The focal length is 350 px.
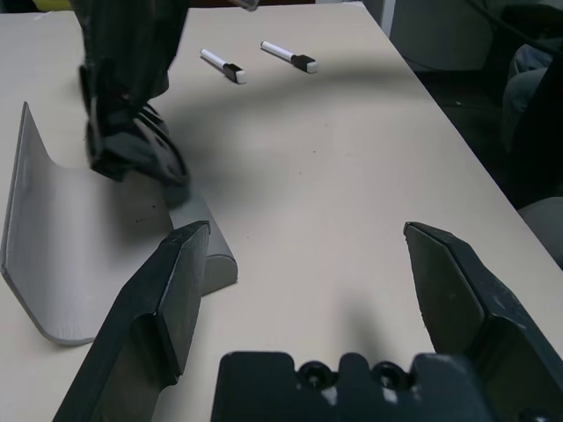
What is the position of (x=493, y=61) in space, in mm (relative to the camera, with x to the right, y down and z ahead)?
(1134, -812, 1848)

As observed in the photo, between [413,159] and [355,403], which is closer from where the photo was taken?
[355,403]

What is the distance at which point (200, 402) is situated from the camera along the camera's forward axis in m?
0.131

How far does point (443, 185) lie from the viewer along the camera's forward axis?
0.731ft

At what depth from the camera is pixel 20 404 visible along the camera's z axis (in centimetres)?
13.2

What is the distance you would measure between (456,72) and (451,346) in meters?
2.267

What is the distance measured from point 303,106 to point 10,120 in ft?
0.885

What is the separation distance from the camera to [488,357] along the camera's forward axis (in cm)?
7.7

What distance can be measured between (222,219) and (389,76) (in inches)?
10.26

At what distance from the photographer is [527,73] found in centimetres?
115.5

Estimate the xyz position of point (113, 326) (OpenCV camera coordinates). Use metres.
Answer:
(-0.036, 0.024, 0.072)

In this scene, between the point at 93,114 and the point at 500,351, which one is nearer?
the point at 500,351

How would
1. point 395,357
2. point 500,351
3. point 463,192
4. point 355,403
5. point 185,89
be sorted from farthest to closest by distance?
1. point 185,89
2. point 463,192
3. point 395,357
4. point 500,351
5. point 355,403

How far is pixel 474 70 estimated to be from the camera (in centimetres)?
195.5

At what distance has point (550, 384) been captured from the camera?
63mm

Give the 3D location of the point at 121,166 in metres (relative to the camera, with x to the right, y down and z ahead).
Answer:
(-0.077, -0.022, 0.164)

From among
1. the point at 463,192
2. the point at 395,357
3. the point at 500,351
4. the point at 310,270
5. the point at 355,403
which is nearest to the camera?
the point at 355,403

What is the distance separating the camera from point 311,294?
0.166 meters

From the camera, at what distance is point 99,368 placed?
0.064 metres

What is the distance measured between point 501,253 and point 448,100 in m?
1.892

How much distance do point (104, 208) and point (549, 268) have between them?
0.831 ft

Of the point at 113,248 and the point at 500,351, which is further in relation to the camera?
the point at 113,248
